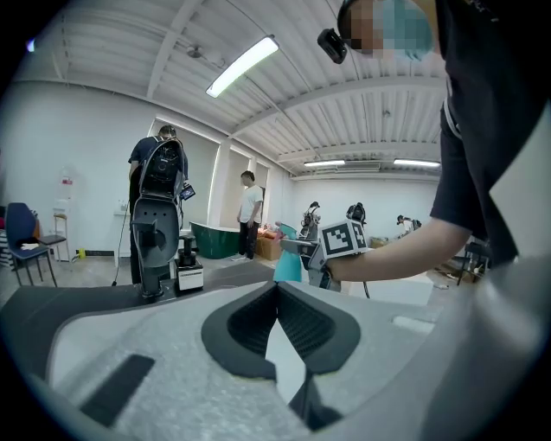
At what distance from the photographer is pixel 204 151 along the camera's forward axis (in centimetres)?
259.9

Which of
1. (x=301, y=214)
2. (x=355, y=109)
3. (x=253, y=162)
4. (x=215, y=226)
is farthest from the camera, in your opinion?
(x=301, y=214)

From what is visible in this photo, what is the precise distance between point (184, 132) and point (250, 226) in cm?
247.7

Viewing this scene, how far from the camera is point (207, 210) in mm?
2951

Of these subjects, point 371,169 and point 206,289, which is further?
point 371,169

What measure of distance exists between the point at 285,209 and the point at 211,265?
3.531 m

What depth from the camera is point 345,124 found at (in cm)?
210.8

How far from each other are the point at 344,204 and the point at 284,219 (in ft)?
7.497

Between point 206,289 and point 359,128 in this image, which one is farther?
point 359,128

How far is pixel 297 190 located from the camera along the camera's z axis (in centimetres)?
508.0

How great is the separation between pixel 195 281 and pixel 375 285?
149.4cm

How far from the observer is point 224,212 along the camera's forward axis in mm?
3280

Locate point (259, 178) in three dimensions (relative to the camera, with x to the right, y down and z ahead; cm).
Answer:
(-53.7, -137.2, 411.1)

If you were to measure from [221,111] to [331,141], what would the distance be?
262.0 centimetres

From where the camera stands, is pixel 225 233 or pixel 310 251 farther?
pixel 225 233

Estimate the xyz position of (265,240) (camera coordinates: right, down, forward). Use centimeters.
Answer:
(-23.2, 45.4, 287.4)

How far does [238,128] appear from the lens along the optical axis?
255.9 centimetres

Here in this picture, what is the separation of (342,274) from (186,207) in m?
3.113

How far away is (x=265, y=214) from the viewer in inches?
173.41

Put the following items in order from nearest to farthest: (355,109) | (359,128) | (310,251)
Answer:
(310,251) < (355,109) < (359,128)

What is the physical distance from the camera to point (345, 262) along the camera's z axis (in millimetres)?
240

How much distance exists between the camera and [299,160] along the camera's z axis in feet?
13.666

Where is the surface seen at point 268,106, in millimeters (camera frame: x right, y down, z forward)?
(-133, -2133, 1971)
